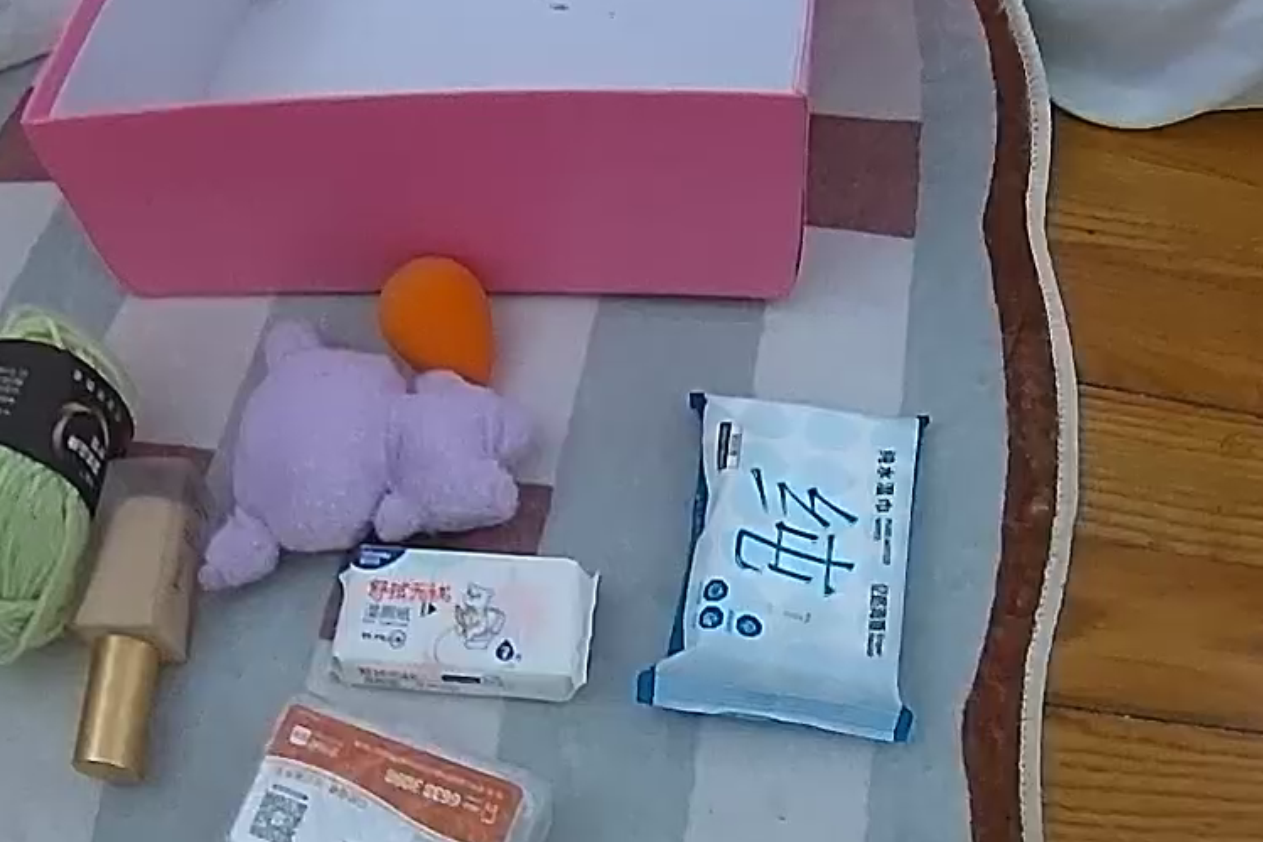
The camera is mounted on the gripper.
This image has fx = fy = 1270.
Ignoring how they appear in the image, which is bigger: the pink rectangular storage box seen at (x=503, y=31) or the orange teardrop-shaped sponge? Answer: The pink rectangular storage box.
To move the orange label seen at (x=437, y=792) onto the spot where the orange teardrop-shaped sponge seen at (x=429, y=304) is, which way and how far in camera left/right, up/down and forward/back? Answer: 1.8 centimeters left, 15.0 centimeters up, 5.3 centimeters forward.
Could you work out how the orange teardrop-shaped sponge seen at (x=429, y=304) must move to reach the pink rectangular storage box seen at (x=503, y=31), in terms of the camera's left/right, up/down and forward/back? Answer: 0.1 centimeters right, 13.9 centimeters up, 8.8 centimeters forward.
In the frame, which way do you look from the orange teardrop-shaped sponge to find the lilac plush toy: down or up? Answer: Down.
